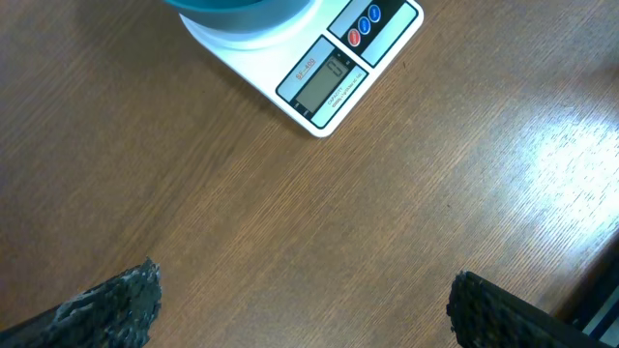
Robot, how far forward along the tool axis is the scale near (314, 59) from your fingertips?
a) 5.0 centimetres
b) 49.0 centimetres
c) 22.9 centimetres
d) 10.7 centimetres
c
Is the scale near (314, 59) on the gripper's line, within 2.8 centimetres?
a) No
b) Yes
a
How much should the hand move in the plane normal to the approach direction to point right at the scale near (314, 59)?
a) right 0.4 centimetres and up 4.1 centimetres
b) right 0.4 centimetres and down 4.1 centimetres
a
